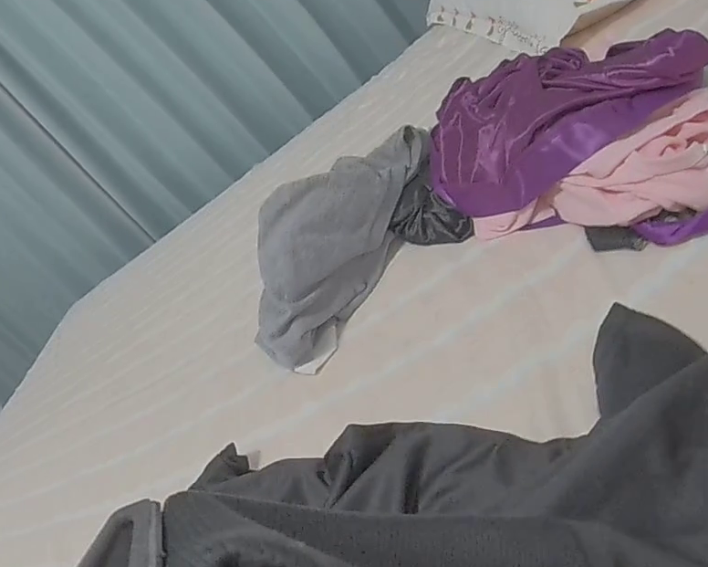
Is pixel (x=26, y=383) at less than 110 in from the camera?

Yep.

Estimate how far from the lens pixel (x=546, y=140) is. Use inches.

16.0 in, roughly.

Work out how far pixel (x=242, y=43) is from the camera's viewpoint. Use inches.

55.0 in from the camera.

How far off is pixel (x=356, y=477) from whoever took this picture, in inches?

Maybe 12.1 in.

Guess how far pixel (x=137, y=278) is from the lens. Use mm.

Maybe 1224 mm.

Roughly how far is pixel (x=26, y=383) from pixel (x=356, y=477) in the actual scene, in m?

I'd say 1.245 m.

